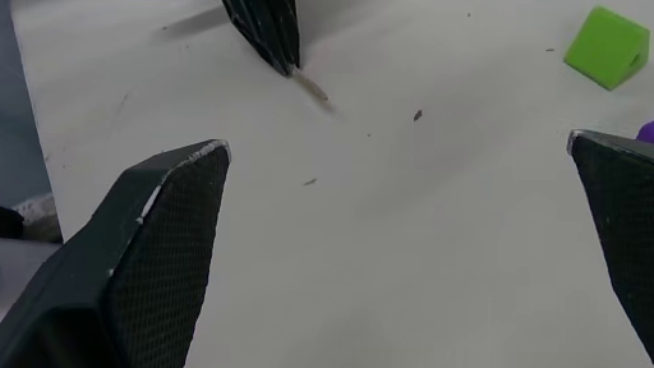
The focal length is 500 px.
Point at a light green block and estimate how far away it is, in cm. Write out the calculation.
Location: (606, 47)
Endpoints: (580, 29), (642, 68)
Size in the image = √((642 - 580)² + (68 - 29)²) = 73 px
True size ≈ 3.7 cm
Depth = focal length × true size / size in the image = 500 × 3.7 / 73 = 25.3 cm
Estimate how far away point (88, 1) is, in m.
0.329
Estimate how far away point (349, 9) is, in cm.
30.2
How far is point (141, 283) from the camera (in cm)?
6.3
